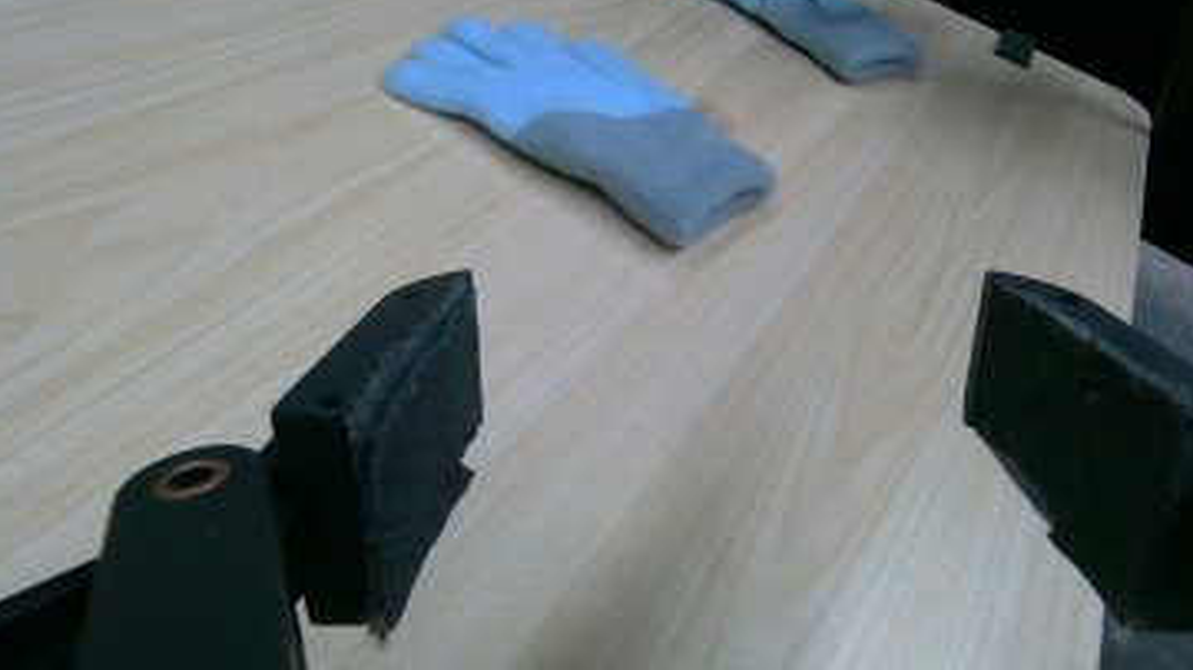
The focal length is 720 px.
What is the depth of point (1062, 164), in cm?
33.2
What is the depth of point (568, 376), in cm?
18.1
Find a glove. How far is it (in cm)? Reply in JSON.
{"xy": [561, 97], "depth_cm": 24.7}
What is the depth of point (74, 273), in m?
0.167
